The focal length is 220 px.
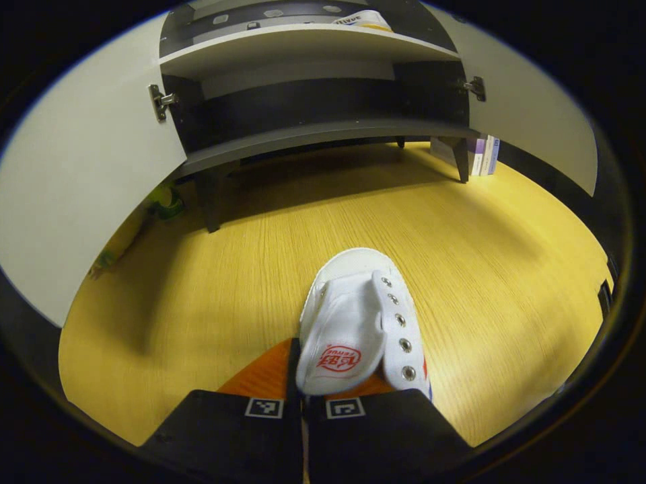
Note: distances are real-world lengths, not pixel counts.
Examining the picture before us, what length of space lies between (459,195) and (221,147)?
37.7cm

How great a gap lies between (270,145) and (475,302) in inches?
11.32

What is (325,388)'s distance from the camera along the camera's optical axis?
3.11 inches

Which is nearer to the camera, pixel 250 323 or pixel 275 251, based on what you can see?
pixel 250 323

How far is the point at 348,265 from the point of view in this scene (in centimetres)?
18.1

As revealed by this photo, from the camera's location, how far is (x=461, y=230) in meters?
0.246

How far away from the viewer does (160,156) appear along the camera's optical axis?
153 mm

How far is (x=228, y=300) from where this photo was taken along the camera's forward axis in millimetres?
202

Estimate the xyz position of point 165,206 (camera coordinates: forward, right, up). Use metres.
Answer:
(0.317, -0.290, 0.077)

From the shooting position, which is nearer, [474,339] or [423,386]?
[423,386]

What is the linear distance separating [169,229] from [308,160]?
34.7 cm

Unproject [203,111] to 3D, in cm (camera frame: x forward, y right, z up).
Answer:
(34.5, -26.1, 34.2)

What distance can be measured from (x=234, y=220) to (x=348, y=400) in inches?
12.34

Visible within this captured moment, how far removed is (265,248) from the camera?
0.260 meters

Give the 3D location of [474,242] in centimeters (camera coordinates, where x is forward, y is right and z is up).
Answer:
(22.6, 19.6, 0.0)

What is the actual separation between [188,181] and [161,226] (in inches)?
9.44

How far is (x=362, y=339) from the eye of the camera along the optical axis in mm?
107

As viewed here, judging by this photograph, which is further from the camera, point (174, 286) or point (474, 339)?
point (174, 286)

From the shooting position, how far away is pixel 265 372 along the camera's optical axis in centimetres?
9.2

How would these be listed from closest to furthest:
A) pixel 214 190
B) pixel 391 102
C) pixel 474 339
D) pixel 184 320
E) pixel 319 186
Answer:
1. pixel 474 339
2. pixel 184 320
3. pixel 214 190
4. pixel 319 186
5. pixel 391 102

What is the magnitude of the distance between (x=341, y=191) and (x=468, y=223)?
207mm

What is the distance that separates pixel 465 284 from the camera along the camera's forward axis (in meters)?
0.185

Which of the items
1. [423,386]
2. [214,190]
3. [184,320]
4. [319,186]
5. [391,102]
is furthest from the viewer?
[391,102]
